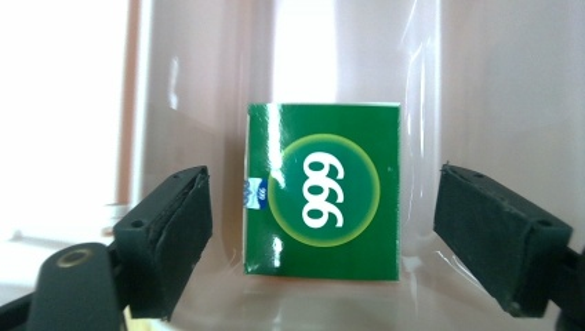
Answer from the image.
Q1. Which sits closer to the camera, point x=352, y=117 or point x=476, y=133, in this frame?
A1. Point x=352, y=117.

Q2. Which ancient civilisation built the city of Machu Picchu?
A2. Machu Picchu was built by the Inca civilisation.

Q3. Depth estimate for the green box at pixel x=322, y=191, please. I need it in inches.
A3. 6.0 inches.

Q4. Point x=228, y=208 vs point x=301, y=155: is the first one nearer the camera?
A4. No.

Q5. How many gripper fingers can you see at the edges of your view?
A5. Two fingers

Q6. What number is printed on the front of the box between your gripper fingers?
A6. 999

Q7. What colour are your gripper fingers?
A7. Black

